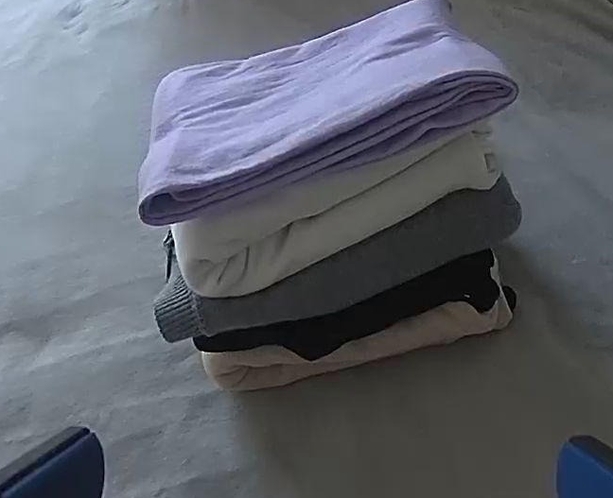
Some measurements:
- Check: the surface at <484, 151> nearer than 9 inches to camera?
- no
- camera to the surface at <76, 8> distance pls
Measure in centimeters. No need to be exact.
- 95 centimeters
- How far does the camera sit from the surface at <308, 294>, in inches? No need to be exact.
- 15 inches
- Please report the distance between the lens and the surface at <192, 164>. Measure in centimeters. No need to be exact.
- 33 centimeters
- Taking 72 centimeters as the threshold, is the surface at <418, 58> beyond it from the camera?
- no
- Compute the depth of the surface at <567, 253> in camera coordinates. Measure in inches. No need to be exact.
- 18 inches
